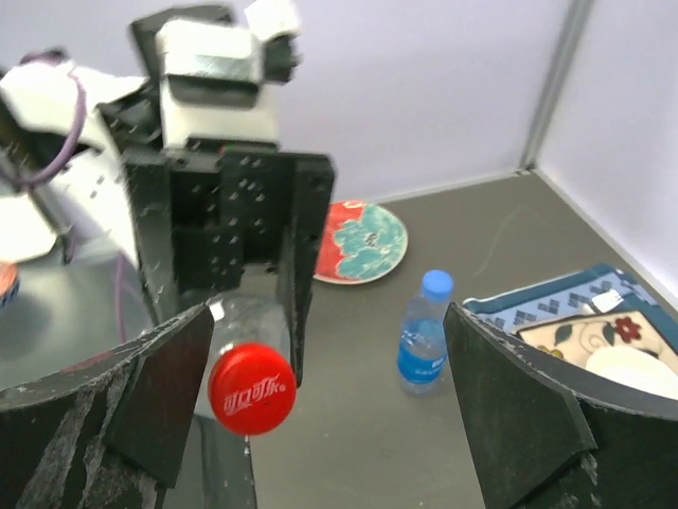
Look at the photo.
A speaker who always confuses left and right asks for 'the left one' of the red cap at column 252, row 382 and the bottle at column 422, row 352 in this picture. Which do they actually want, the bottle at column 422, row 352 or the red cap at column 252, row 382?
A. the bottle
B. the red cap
A
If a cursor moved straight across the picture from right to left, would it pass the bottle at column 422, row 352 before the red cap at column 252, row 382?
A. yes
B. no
A
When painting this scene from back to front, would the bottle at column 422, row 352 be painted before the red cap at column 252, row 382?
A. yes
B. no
A
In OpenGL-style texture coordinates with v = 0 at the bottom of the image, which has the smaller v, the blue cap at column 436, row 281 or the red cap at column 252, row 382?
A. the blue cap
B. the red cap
B
